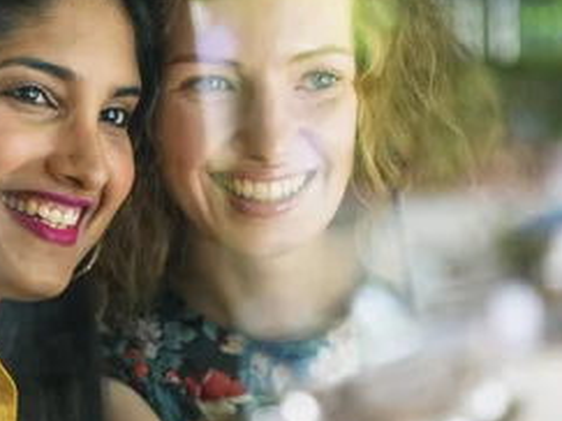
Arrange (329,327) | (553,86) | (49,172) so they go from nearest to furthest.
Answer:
(49,172) < (329,327) < (553,86)

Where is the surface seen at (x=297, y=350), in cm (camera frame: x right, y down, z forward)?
(1, 11, 134)

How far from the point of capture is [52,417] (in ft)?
3.92

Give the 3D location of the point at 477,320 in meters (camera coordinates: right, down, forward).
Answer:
(0.36, 0.20, 3.12)

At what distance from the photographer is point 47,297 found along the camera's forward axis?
1.18m

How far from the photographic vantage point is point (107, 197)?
119 cm

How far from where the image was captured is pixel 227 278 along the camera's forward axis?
127 centimetres

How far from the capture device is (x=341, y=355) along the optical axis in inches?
57.9

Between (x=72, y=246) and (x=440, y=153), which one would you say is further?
(x=440, y=153)

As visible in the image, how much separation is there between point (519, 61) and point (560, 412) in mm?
1147

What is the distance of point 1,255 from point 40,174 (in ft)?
0.20

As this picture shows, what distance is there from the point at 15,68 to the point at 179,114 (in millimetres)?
121

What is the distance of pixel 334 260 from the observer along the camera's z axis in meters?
1.35

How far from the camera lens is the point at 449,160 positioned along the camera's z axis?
1466 millimetres

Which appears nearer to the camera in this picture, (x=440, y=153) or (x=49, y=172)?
(x=49, y=172)

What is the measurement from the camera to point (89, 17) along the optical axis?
46.7 inches

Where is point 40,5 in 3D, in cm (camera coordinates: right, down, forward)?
(-17, -14, 118)

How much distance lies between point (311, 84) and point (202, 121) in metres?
0.09

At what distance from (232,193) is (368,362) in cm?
49

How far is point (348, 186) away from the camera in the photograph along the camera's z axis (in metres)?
1.32

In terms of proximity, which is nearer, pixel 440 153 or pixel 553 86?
pixel 440 153

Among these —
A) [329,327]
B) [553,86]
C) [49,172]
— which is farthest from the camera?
[553,86]

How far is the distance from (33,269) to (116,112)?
12 cm
